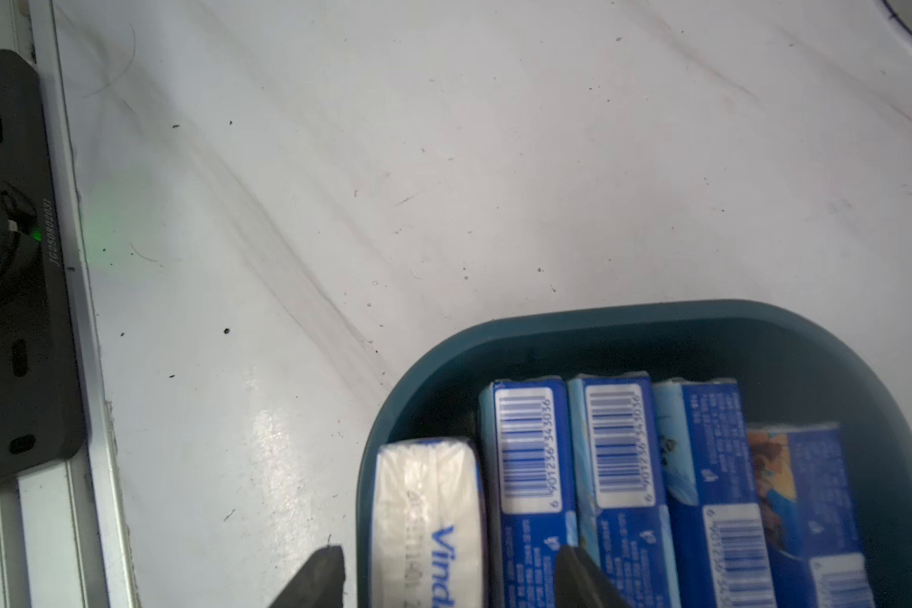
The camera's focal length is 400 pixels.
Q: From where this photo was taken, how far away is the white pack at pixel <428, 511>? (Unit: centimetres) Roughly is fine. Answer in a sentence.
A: The distance between the camera and the white pack at pixel <428, 511> comes out to 10 centimetres.
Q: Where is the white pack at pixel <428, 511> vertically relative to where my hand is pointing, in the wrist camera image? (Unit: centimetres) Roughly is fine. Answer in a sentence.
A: To bring the jaws onto the white pack at pixel <428, 511> vertically in the wrist view, the gripper should travel 1 centimetre up.
